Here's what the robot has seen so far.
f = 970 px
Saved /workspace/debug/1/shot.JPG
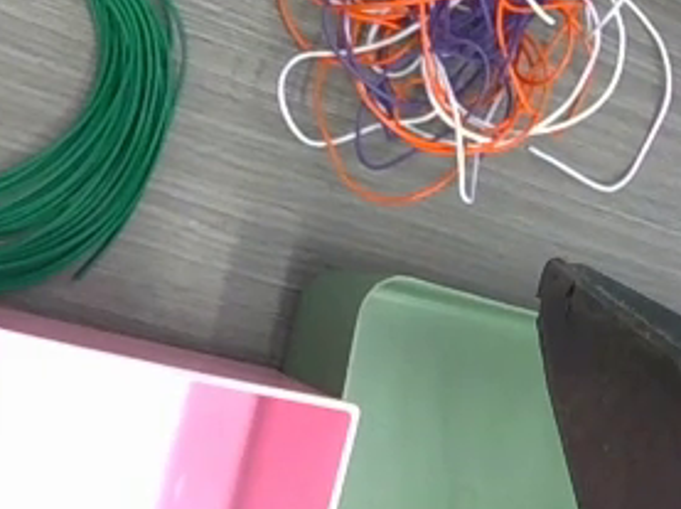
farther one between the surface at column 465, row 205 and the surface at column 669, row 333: the surface at column 465, row 205
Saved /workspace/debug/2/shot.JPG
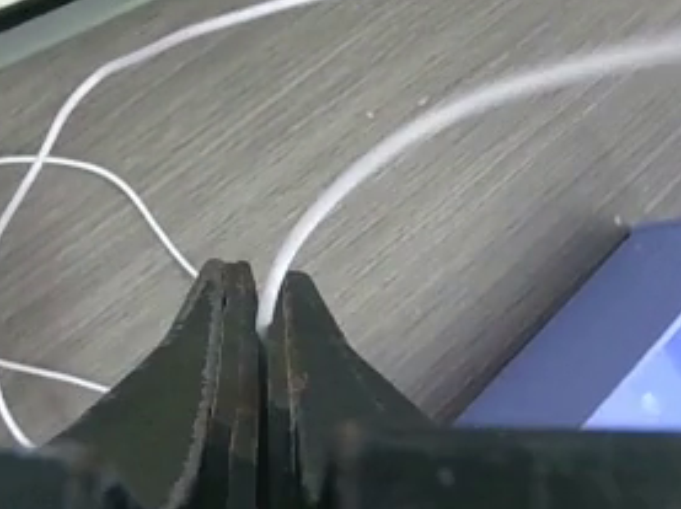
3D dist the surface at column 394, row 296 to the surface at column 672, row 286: 0.09 metres
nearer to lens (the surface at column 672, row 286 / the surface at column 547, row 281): the surface at column 672, row 286
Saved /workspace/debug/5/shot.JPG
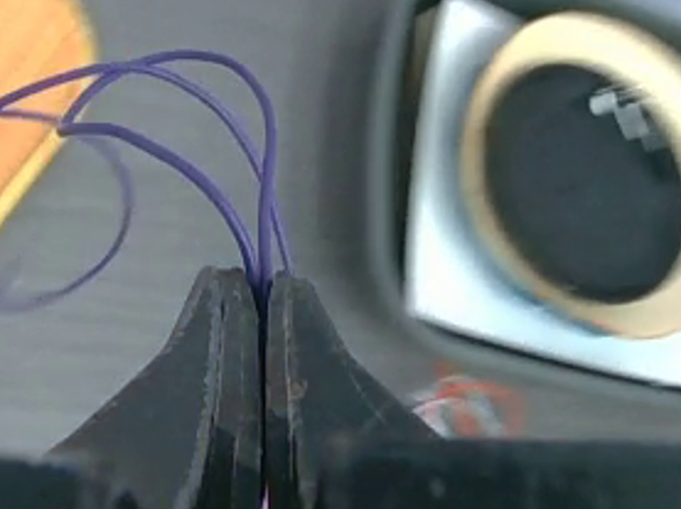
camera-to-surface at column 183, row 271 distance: 0.53 metres
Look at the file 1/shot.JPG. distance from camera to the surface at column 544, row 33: 0.40 metres
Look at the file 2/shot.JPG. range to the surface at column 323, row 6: 0.34 metres
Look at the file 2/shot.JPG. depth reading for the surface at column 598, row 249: 0.37 metres
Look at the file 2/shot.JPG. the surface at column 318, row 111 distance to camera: 0.33 metres
